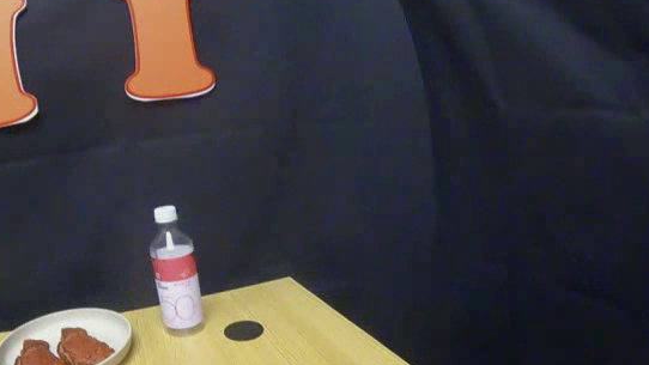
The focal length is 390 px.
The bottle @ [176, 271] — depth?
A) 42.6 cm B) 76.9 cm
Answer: A) 42.6 cm
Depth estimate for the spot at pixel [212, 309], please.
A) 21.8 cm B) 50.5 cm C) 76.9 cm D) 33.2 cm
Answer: B) 50.5 cm
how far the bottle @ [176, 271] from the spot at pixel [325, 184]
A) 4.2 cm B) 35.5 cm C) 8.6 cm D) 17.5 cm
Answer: B) 35.5 cm
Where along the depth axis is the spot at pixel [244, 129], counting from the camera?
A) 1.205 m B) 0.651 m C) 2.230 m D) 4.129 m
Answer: B) 0.651 m
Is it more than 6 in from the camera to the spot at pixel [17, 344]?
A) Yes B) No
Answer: A) Yes
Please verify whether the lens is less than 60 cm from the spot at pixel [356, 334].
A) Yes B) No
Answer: A) Yes
